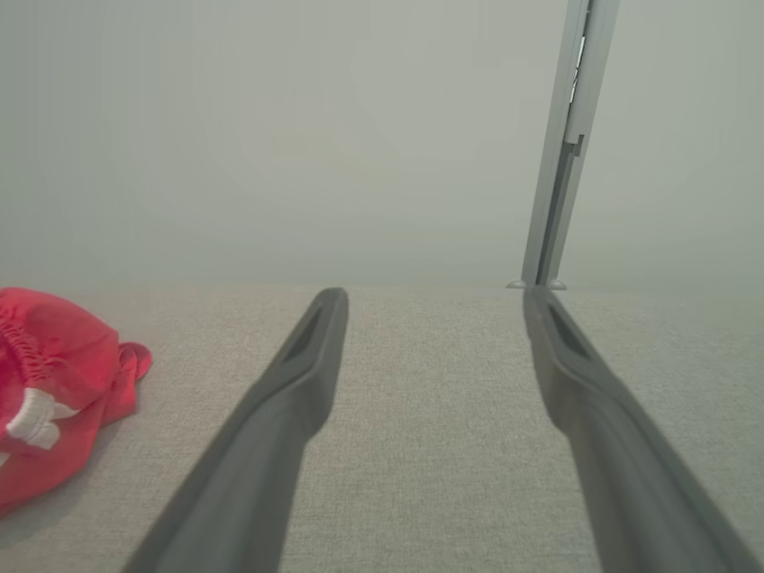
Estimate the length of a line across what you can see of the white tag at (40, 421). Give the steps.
Physical size ≈ 2.2 cm
Opposite edges: (28, 445), (53, 397)
Size in the image = √((53 − 28)² + (445 − 397)²) = 54 px
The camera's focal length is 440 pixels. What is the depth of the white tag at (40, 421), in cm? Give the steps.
Distance from the camera = focal length × physical size ÷ size in the image = 440 × 2.2 ÷ 54 = 17.9 cm
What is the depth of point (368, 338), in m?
0.364
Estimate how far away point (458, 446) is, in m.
0.265
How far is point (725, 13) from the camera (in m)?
0.635
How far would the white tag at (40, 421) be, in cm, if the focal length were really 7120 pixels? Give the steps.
Distance from the camera = focal length × physical size ÷ size in the image = 7120 × 2.2 ÷ 54 = 290.1 cm
